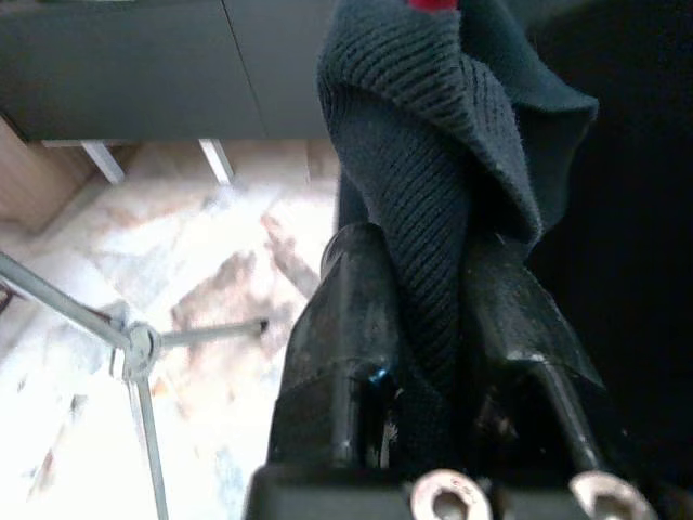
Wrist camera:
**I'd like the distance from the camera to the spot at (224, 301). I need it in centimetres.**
~105.6 centimetres

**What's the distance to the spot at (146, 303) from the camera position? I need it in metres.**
~1.086 metres

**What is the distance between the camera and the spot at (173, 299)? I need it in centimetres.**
~108.0 centimetres

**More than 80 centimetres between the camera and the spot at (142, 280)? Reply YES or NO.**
YES

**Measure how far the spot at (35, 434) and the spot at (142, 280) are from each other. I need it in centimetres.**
~40.6 centimetres

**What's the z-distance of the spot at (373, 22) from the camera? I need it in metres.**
~0.066 metres

